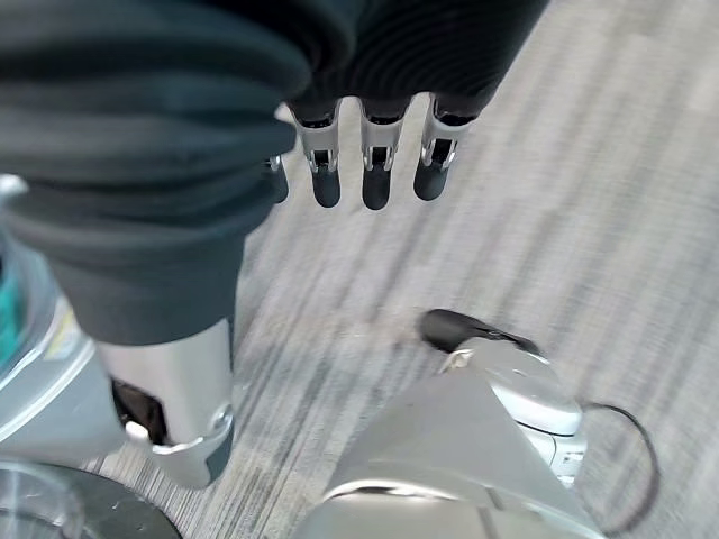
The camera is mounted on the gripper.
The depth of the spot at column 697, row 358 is 51 cm.
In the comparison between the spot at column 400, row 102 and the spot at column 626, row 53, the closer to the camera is the spot at column 400, row 102.
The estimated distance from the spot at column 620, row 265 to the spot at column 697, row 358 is 17 cm.
